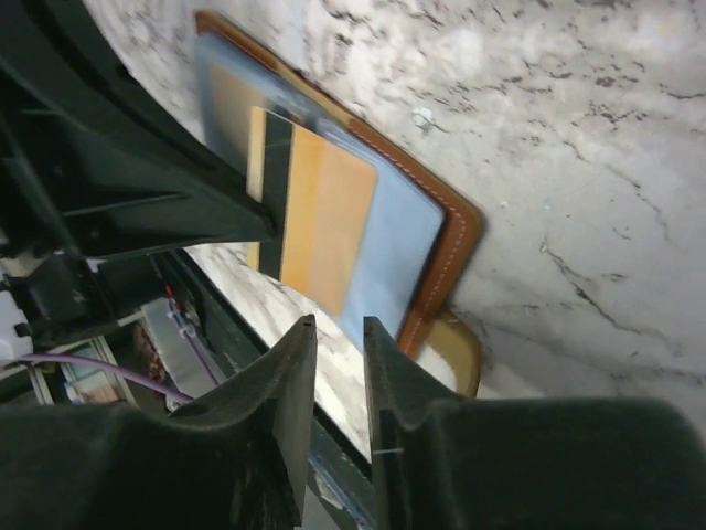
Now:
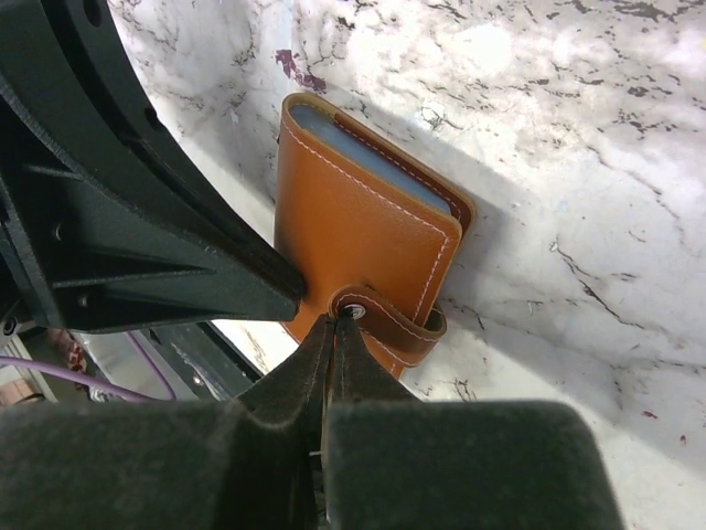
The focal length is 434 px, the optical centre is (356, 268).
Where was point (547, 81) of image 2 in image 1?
[520, 78]
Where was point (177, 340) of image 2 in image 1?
[228, 349]
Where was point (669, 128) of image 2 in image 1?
[639, 117]
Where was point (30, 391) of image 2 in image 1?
[115, 396]
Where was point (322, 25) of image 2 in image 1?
[325, 44]
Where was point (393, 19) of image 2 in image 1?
[382, 32]
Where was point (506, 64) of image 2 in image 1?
[482, 65]
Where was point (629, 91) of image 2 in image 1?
[596, 82]
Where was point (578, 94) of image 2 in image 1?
[550, 89]
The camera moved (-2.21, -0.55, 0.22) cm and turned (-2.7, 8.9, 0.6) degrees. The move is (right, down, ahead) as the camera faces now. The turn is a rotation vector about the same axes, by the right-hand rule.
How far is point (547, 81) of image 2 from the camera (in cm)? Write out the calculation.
In image 1: (520, 78)
Lens distortion: small
With the camera's turn undone = (520, 78) rotated by (2.7, -8.9, -0.6) degrees = (447, 61)
Shift in x = 447 - 547 = -100 px
Pixels from centre = 447 - 356 = 91 px
Depth = (focal length * move right - pixels from centre * move ahead) / shift = (434 * (-2.21) - 91 * 0.22) / (-100) = (-959.14 - 20.02) / (-100) = -979.16 / (-100) = 9.8 cm
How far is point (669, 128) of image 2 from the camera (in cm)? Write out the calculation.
In image 1: (639, 117)
Lens distortion: small
With the camera's turn undone = (639, 117) rotated by (2.7, -8.9, -0.6) degrees = (553, 105)
Shift in x = 553 - 669 = -116 px
Pixels from centre = 553 - 356 = 197 px
Depth = (focal length * move right - pixels from centre * move ahead) / shift = (434 * (-2.21) - 197 * 0.22) / (-116) = (-959.14 - 43.34) / (-116) = -1002.48 / (-116) = 8.6 cm
